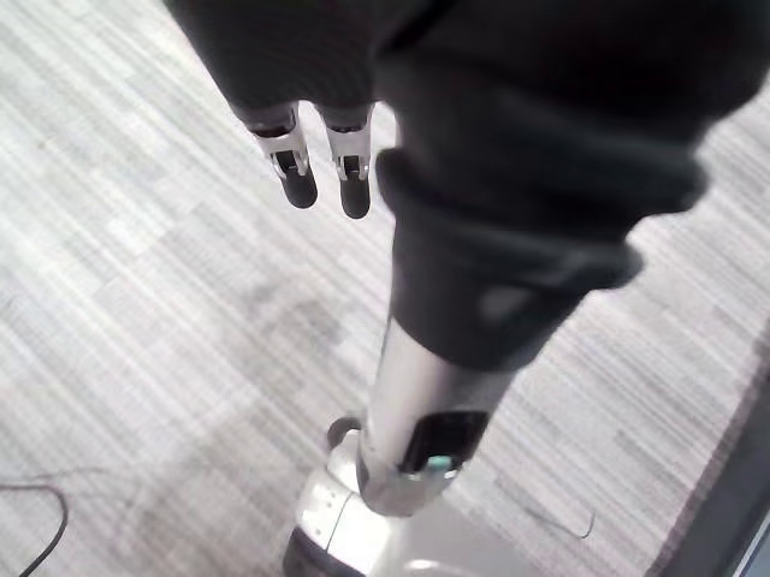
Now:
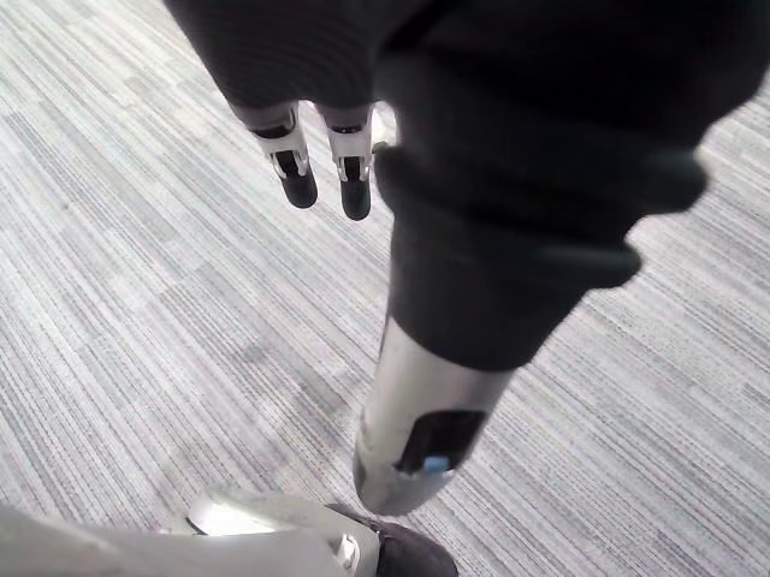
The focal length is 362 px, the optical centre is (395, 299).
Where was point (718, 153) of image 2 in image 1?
hidden
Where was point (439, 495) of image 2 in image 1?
hidden
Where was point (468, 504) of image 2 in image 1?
hidden
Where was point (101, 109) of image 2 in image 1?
[55, 24]
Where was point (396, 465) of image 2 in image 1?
on the gripper
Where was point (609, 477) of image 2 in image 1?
[579, 388]
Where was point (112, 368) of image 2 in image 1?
[130, 311]
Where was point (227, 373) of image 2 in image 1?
[240, 312]
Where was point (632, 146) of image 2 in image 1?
on the gripper
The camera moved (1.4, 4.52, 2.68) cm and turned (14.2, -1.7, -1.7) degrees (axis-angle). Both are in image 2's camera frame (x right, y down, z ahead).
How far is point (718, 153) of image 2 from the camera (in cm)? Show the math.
Match in image 1: hidden, so can't triangulate
Depth by eye ≈ 83.1 cm
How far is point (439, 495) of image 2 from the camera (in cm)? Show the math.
Match in image 1: hidden, so can't triangulate
Depth by eye ≈ 45.9 cm
